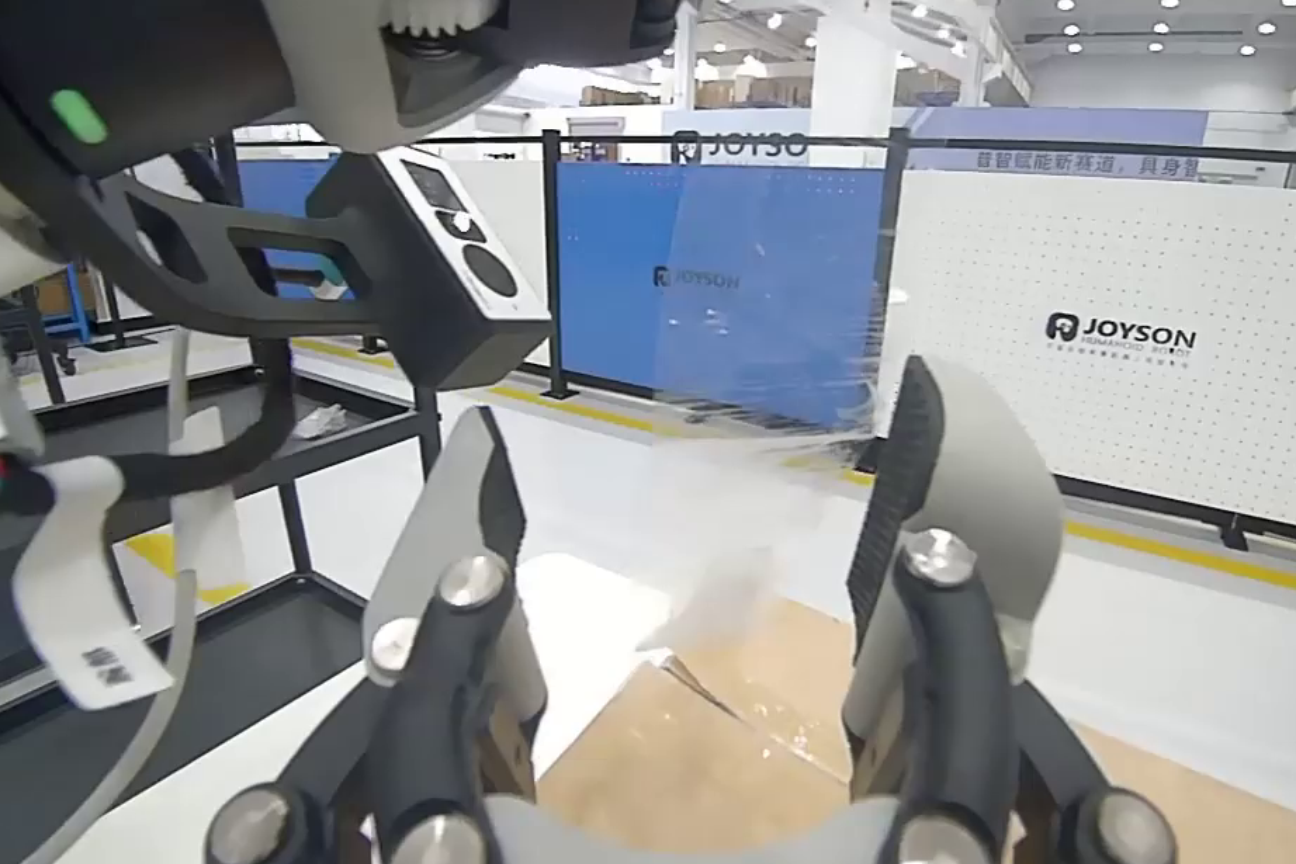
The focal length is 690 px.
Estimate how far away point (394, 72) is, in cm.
9.4
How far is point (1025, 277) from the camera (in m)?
2.166
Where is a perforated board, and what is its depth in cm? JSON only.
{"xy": [1277, 312], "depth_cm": 185.2}
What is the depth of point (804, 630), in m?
0.378
